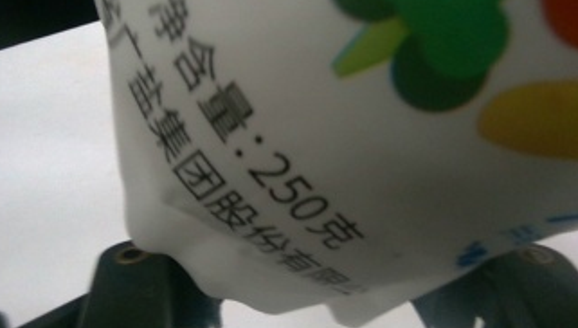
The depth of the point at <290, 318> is 6.0 inches.
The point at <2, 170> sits 8.4 inches from the camera.
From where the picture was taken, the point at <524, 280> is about 2.6 inches away.
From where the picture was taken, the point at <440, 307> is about 3.1 inches away.
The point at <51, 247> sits 6.8 inches from the camera.
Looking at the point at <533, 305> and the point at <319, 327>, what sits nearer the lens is the point at <533, 305>.
